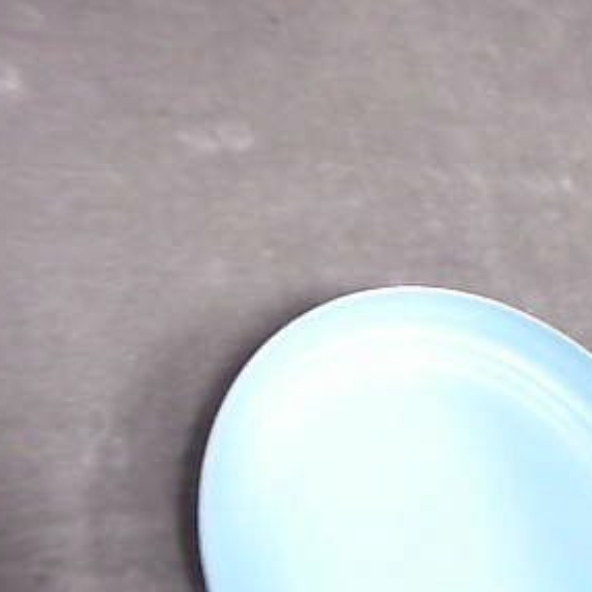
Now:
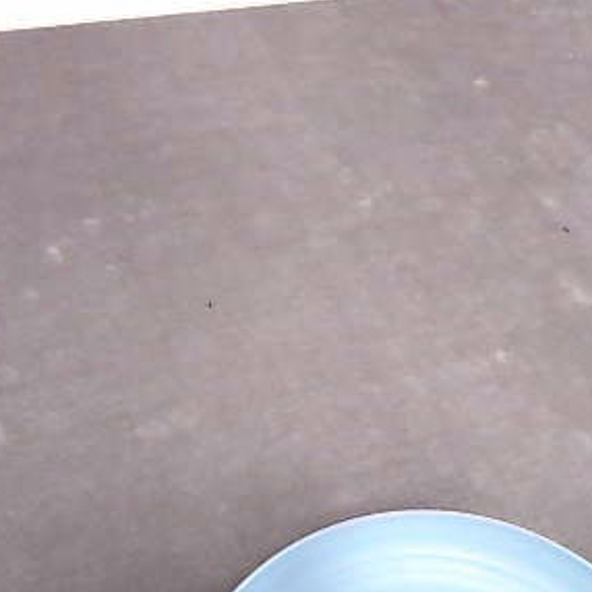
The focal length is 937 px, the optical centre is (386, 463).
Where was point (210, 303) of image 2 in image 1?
[273, 19]
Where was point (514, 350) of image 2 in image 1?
[580, 182]
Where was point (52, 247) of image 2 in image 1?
out of view
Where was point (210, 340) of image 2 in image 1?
[269, 61]
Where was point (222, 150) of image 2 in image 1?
out of view
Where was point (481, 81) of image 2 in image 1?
out of view
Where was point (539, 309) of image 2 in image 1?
out of view
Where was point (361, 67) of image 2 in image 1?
out of view
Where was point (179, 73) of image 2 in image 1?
out of view
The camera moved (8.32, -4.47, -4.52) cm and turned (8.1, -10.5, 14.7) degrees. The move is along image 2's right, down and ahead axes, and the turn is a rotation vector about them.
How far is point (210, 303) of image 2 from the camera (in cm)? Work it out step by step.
Same point in image 1: (273, 19)
Lens distortion: small
Corrected for the turn = (273, 19) rotated by (-8.1, 10.5, -14.7) degrees = (360, 194)
Shift in x = 360 - 210 = 150 px
Pixels from centre = 360 - 386 = -26 px
Depth = (focal length * move right - pixels from centre * move ahead) / shift = (937 * 8.32 - (-26) * (-4.52)) / 150 = (7795.84 - 117.52) / 150 = 7678.32 / 150 = 51.2 cm
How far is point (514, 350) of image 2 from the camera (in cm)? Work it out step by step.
Same point in image 1: (580, 182)
Lens distortion: small
Corrected for the turn = (580, 182) rotated by (-8.1, 10.5, -14.7) degrees = (692, 248)
Shift in x = 692 - 514 = 178 px
Pixels from centre = 692 - 386 = 306 px
Depth = (focal length * move right - pixels from centre * move ahead) / shift = (937 * 8.32 - 306 * (-4.52)) / 178 = (7795.84 - (-1383.12)) / 178 = 9178.96 / 178 = 51.6 cm
